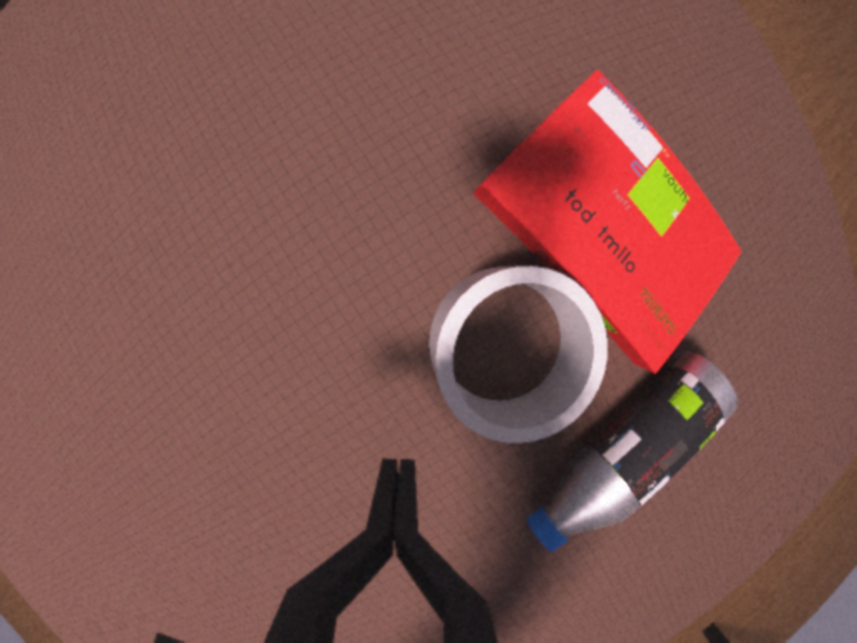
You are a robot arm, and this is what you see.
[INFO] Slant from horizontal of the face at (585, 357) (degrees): 89°
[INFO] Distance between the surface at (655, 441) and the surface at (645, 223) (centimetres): 13.1 cm
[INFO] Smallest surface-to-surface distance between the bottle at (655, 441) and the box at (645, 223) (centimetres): 1.1 cm
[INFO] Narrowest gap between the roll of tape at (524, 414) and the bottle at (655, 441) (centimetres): 4.0 cm
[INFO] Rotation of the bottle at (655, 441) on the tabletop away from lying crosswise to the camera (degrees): 40°
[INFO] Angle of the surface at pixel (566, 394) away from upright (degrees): 0°
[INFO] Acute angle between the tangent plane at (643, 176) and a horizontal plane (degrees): 0°
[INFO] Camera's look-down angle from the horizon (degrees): 82°
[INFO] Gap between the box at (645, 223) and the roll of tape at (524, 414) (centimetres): 0.6 cm
